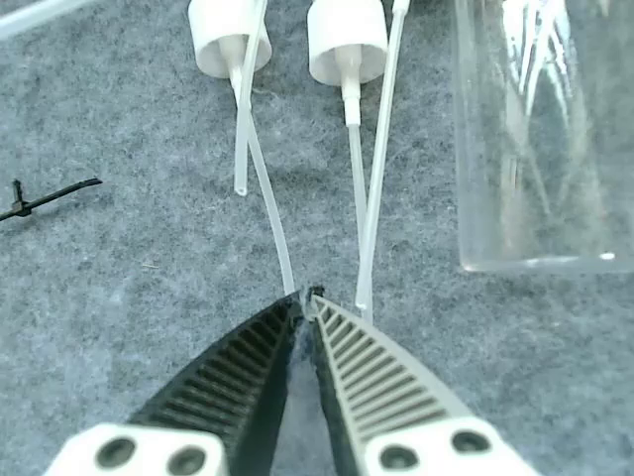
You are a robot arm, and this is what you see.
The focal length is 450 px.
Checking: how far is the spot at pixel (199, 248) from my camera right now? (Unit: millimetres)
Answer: 148
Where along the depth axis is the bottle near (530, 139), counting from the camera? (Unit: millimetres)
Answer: 124
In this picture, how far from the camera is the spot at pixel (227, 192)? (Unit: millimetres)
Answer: 146
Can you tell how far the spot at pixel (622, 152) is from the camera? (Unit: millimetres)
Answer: 119
